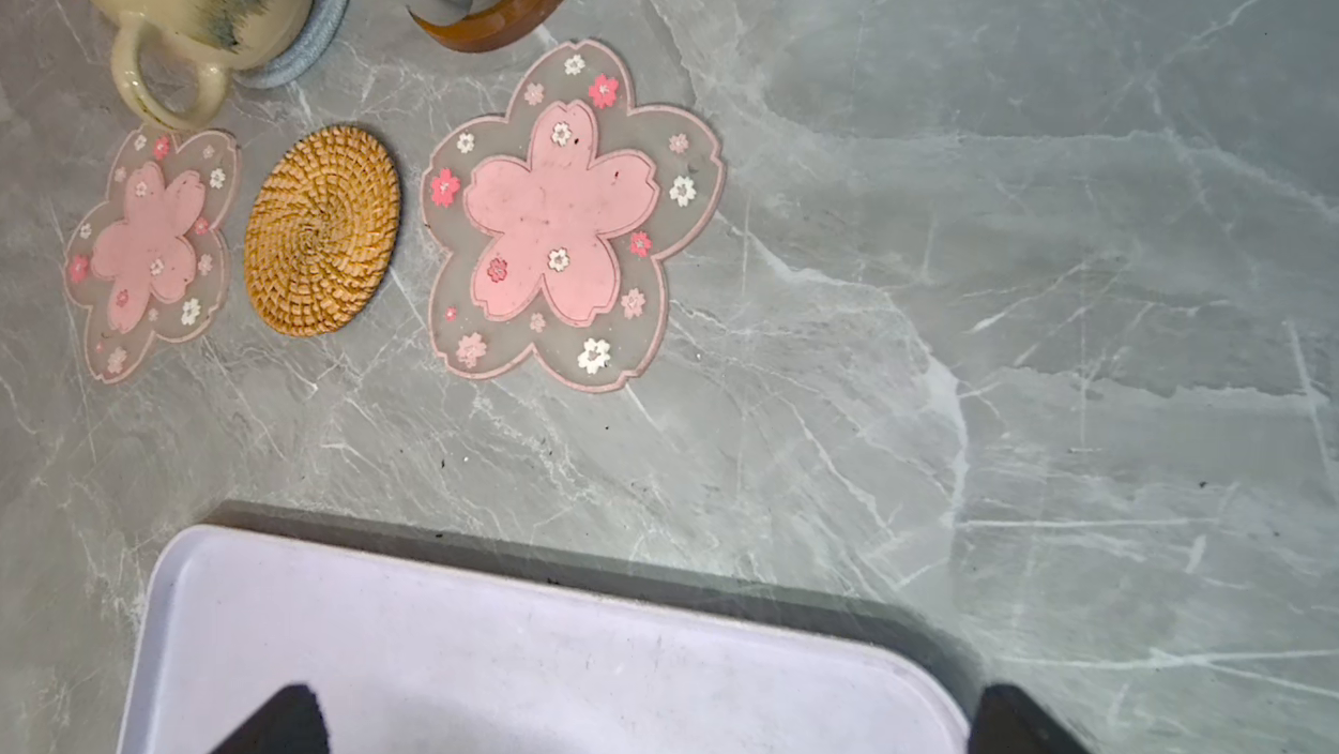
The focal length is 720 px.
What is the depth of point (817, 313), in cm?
27.3
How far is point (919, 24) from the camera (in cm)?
27.9
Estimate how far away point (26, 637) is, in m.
0.412
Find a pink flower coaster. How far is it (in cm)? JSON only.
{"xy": [574, 189], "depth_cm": 32.5}
